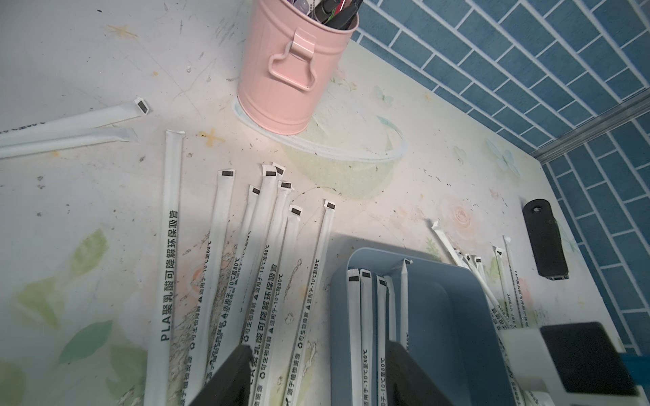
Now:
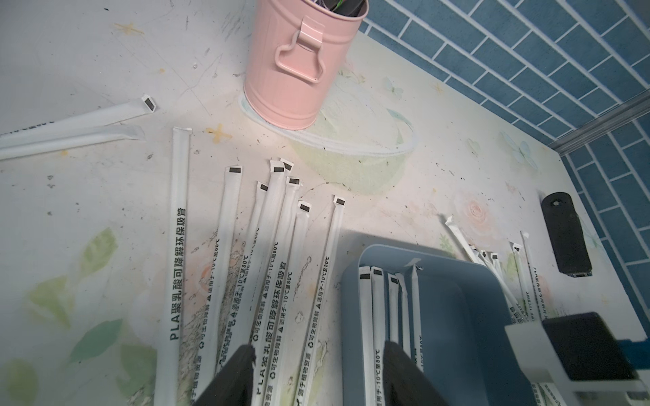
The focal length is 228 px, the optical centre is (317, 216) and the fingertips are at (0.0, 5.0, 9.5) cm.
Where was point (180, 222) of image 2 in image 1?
[172, 225]
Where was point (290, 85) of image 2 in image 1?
[283, 92]
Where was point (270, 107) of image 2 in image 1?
[263, 113]
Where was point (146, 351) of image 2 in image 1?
[136, 352]
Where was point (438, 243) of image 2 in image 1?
[425, 247]
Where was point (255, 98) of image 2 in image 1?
[248, 103]
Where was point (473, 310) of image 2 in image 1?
[457, 311]
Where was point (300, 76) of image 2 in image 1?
[292, 84]
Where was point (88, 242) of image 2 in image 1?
[79, 243]
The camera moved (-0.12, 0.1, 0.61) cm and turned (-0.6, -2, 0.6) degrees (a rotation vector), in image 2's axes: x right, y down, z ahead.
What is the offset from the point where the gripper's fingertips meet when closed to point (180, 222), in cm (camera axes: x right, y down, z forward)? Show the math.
Same point in image 1: (172, 225)
Lens distortion: small
Corrected for the turn = (172, 225) rotated by (0.6, 2, -0.6) degrees = (183, 224)
Parallax in x = 183 - 180 = 3 px, too small to triangulate
Estimated depth: about 18.0 cm
Right of the camera = (x - centre x) * depth / focal length = (180 - 317) * 18.0 / 228 = -10.8 cm
Down from the camera = (y - centre y) * depth / focal length = (222 - 216) * 18.0 / 228 = 0.5 cm
From the fingertips = (right, down, depth) - fingertips = (-10.8, 0.5, 18.0) - (0.0, 5.0, 9.5) = (-10.8, -4.5, 8.5) cm
Would the fingertips close on that exact spot? no
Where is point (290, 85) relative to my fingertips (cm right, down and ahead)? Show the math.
Same point in image 1: (283, 92)
Lens distortion: small
Corrected for the turn = (283, 92) rotated by (0.6, 2, -0.6) degrees = (290, 90)
Parallax in y = 90 - 85 = 5 px, too small to triangulate
Estimated depth: about 21.8 cm
Right of the camera: about -2.6 cm
Down from the camera: about -11.8 cm
From the fingertips = (right, down, depth) - fingertips = (-2.6, -11.8, 21.8) - (0.0, 5.0, 9.5) = (-2.6, -16.8, 12.3) cm
Would the fingertips close on that exact spot? no
